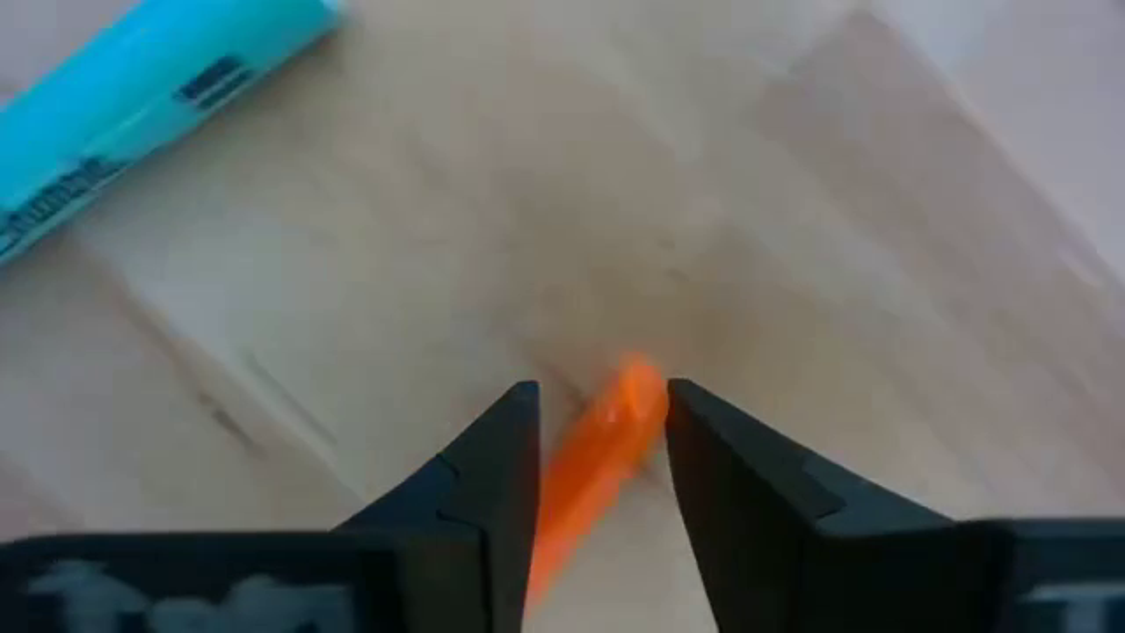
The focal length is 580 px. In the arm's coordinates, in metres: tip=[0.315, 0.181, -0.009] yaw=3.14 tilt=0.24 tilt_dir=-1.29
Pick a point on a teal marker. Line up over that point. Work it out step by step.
Teal marker: at (132, 95)
Where the gripper would land: (614, 409)
Error right in the picture ≈ -0.077 m
Error up in the picture ≈ 0.055 m
Picture right, in the arm's axes = (cos(yaw), sin(yaw)) = (cos(3.14), sin(3.14)) = (-1.000, 0.002)
Picture up, in the arm's axes = (-sin(yaw), cos(yaw)) = (-0.002, -1.000)
Move = error right · picture right + error up · picture up = -0.077 · (-1.000, 0.002) + 0.055 · (-0.002, -1.000) = (0.077, -0.055) m
Target = tip + move = (0.315, 0.181) + (0.077, -0.055) = (0.392, 0.126) m
Length of the move = √(0.077² + (-0.055)²) = 0.095 m
Lined up to begin with (within 0.02 m)? 0.095 ≥ 0.02, so no
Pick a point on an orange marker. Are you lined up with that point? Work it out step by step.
Orange marker: at (596, 456)
Where the gripper would land: (614, 409)
Error right in the picture ≈ -0.004 m
Error up in the picture ≈ -0.007 m
Picture right, in the arm's axes = (cos(yaw), sin(yaw)) = (cos(3.14), sin(3.14)) = (-1.000, 0.002)
Picture up, in the arm's axes = (-sin(yaw), cos(yaw)) = (-0.002, -1.000)
Move = error right · picture right + error up · picture up = -0.004 · (-1.000, 0.002) + (-0.007) · (-0.002, -1.000) = (0.004, 0.007) m
Target = tip + move = (0.315, 0.181) + (0.004, 0.007) = (0.319, 0.188) m
Length of the move = √(0.004² + 0.007²) = 0.008 m
Lined up (within 0.02 m)? 0.008 < 0.02, so yes
